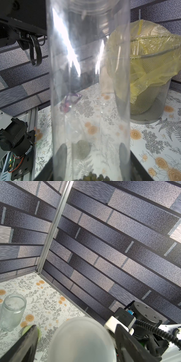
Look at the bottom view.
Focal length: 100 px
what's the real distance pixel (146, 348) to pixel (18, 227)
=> Around 69.1 cm
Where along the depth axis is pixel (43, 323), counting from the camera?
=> Around 48.4 cm
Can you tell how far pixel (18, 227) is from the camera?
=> Around 49.5 cm
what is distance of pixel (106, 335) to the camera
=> Around 9.3 cm
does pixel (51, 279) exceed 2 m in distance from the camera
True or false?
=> False
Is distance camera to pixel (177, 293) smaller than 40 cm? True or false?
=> False
